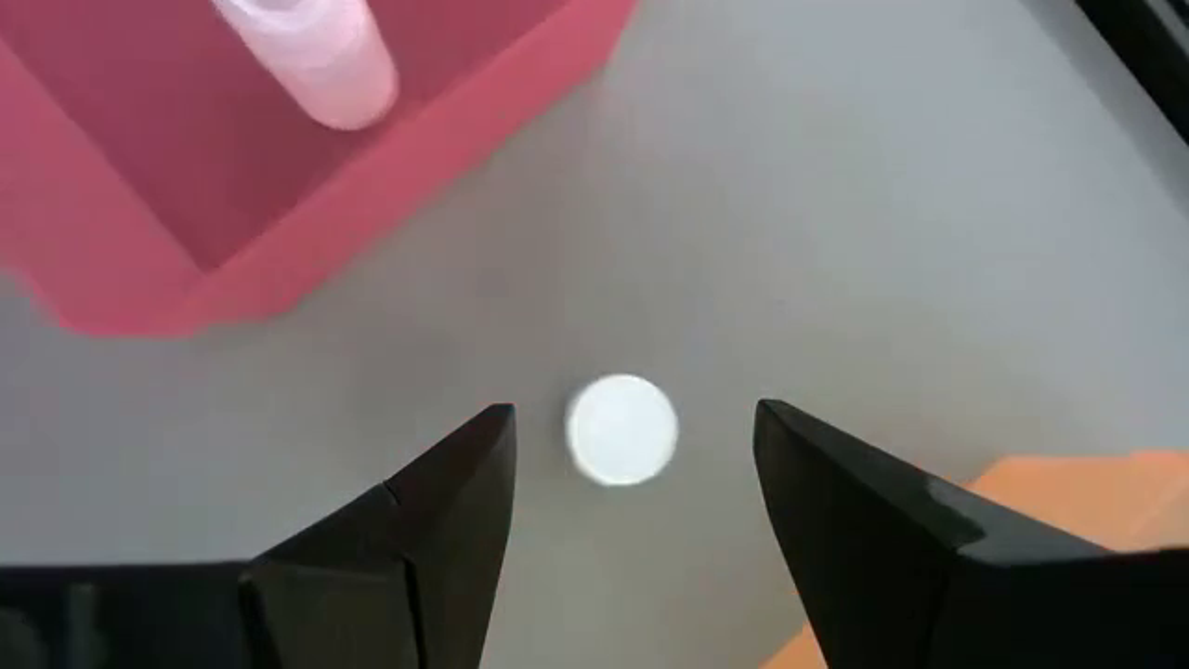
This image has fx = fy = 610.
> For a two-finger grasp, how wide is the white-capped bottle? Give it in cm.
3.8
> Please report the distance between the lens and the white-capped bottle. Give it in cm.
20.3
